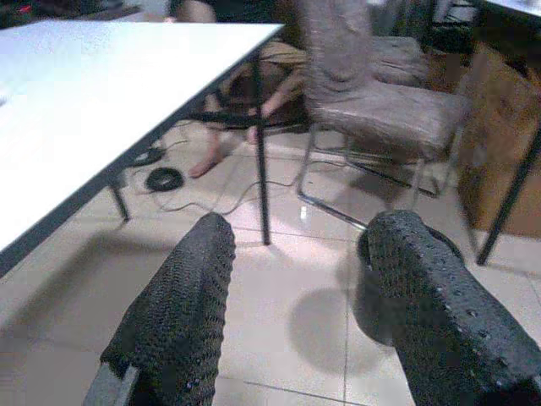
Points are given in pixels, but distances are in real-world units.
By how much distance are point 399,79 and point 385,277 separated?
4.837 feet

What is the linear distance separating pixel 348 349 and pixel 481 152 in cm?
84.4

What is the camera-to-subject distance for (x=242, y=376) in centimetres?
85.2

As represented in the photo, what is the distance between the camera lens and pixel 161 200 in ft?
4.64

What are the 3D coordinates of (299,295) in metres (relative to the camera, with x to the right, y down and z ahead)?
(0.078, 0.275, 1.024)

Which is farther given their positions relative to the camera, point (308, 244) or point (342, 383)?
point (308, 244)

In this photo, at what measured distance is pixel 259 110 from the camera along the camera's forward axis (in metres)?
0.88

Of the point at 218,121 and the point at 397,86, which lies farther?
the point at 397,86

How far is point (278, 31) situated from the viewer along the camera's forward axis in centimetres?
79.4

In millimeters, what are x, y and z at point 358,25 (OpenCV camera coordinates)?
(300, -622, 1202)

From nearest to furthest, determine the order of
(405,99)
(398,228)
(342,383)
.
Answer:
(398,228), (342,383), (405,99)

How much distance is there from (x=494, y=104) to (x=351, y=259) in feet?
2.37

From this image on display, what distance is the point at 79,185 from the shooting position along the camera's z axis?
29.3cm

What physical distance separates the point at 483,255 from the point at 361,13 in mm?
908

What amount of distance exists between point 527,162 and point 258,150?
704 millimetres

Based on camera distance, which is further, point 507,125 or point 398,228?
point 507,125

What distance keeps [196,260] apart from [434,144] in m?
0.99

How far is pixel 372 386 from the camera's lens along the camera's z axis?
82.6cm

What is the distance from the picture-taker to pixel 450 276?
68mm

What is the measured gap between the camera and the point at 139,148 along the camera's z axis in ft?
1.20

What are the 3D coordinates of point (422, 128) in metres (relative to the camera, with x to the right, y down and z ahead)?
(0.417, -0.207, 0.960)

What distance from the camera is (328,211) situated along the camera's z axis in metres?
1.32

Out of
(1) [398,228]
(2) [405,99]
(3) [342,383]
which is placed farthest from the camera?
(2) [405,99]
